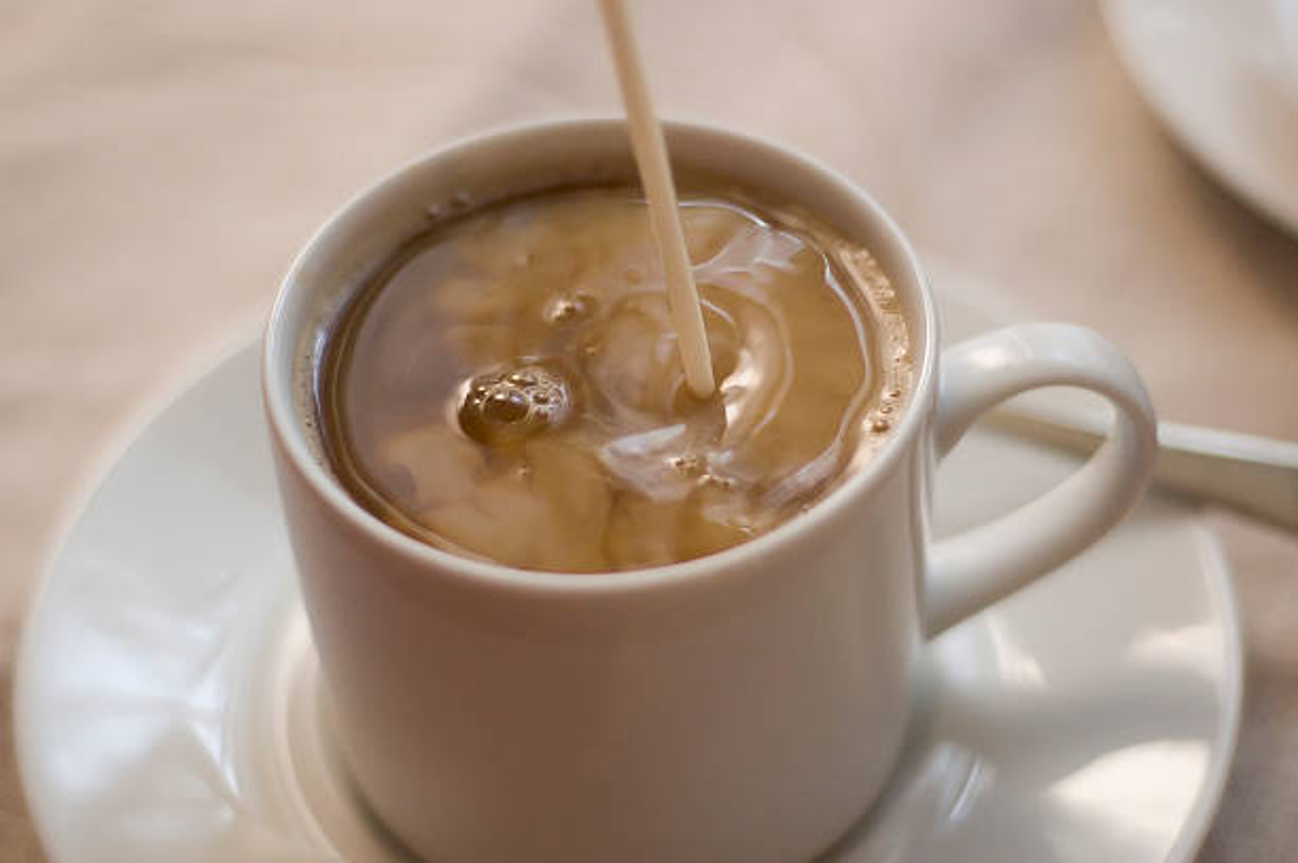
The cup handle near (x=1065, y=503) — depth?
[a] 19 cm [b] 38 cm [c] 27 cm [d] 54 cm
c
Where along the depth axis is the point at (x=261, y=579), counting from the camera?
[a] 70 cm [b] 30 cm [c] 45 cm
b
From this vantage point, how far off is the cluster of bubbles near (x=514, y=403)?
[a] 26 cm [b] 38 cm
a
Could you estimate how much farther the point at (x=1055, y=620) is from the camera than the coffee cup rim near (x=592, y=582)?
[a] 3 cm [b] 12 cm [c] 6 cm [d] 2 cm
c
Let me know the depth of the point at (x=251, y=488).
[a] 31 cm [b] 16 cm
a
